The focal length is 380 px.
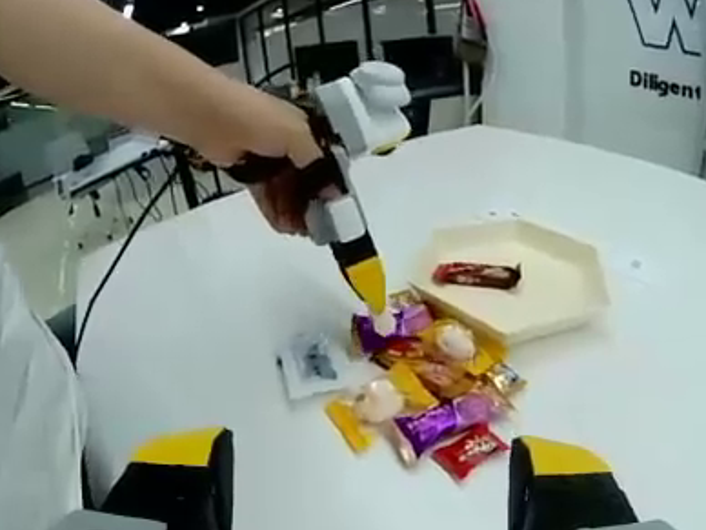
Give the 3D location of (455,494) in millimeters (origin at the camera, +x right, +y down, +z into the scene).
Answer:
(64, 146, 207)

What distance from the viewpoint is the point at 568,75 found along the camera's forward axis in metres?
1.944

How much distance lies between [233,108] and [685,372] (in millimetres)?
435

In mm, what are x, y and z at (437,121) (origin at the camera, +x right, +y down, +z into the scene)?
(576, -986, 2463)

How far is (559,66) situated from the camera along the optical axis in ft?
6.300

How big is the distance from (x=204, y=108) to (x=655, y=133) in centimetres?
268.1

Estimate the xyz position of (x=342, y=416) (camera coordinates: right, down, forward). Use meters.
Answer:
(-0.008, 0.113, 0.272)

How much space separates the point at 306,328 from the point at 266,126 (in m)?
0.200

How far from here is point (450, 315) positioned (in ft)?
1.116

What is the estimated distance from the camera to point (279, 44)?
184.29 inches

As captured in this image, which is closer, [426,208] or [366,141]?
[366,141]

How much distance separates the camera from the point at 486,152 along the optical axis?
0.874 m

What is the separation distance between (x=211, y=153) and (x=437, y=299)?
232 mm

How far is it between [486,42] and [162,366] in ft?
8.892

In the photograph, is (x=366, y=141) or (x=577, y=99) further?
(x=577, y=99)

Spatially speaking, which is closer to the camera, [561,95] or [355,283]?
[355,283]

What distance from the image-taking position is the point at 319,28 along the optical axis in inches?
163.72

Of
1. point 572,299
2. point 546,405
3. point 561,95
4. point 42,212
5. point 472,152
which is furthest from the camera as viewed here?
point 42,212

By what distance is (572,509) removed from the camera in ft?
0.200

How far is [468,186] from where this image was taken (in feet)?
2.197

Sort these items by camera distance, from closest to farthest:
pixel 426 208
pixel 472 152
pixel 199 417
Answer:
pixel 199 417
pixel 426 208
pixel 472 152

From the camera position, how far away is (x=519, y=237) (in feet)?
1.494

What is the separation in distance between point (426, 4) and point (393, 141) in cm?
370.5
